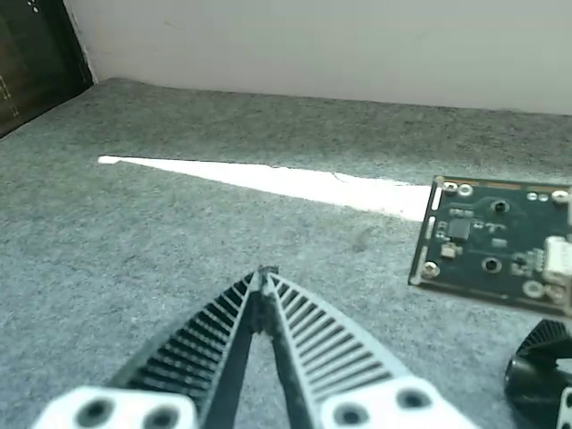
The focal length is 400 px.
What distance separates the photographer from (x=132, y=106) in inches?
19.11

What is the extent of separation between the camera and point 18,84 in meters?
0.49

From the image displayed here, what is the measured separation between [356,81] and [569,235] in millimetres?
368

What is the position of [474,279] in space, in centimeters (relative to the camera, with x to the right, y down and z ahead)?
(5.0, 1.7, 10.7)

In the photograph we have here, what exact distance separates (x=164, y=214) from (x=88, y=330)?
0.11m

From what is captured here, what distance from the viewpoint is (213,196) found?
338mm

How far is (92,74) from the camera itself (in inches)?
21.90

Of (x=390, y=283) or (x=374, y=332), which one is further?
(x=390, y=283)

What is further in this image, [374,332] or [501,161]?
[501,161]

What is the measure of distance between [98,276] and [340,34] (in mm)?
325

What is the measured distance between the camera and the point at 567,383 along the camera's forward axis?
0.588ft

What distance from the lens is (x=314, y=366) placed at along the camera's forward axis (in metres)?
0.09

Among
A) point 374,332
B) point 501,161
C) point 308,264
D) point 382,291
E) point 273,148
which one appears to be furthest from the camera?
point 273,148

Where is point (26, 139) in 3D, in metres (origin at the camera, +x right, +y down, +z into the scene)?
(-0.286, -0.083, 0.445)

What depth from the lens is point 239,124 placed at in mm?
430

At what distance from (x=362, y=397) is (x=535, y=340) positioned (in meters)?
0.15

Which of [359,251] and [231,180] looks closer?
[359,251]

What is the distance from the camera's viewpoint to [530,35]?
14.21 inches

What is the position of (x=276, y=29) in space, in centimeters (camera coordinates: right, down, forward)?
(-1.0, -19.9, 43.5)

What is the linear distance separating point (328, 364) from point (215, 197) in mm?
261

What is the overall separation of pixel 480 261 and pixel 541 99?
1.192 feet

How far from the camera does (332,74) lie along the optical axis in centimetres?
44.5

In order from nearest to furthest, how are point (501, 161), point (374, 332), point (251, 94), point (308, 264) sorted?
point (374, 332), point (308, 264), point (501, 161), point (251, 94)
